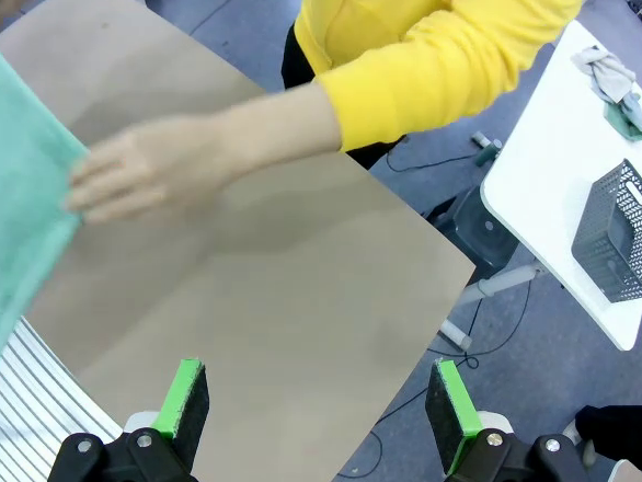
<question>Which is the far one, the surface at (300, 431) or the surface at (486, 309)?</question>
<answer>surface at (486, 309)</answer>
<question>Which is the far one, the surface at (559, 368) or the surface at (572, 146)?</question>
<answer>surface at (559, 368)</answer>
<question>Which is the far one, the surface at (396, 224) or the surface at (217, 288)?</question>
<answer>surface at (396, 224)</answer>
